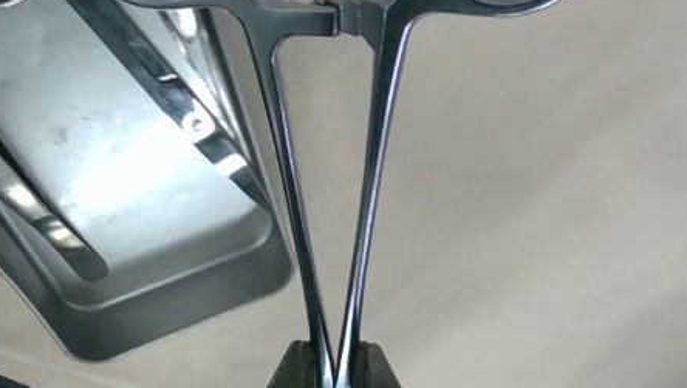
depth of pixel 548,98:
10.8 inches
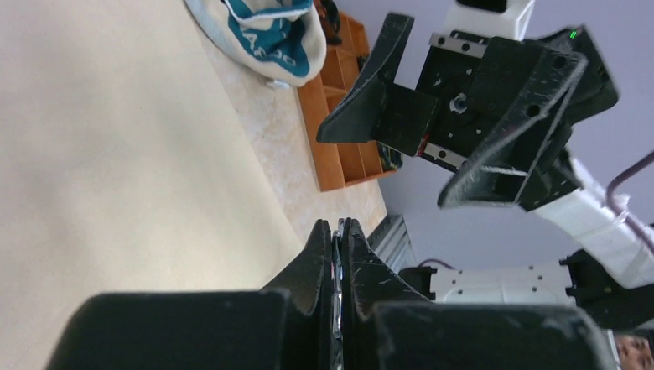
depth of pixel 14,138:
11.0 inches
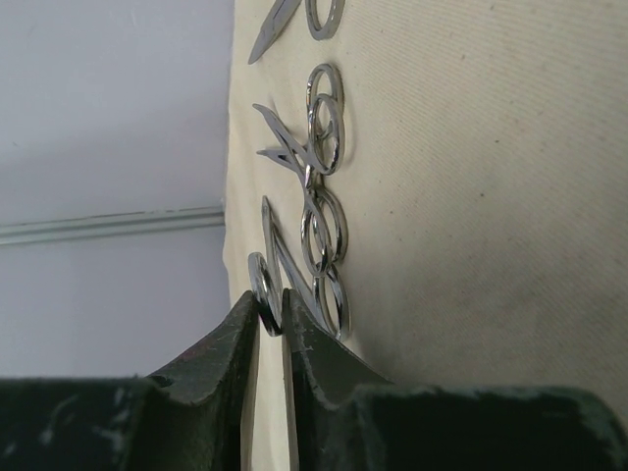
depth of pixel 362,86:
4.4 inches
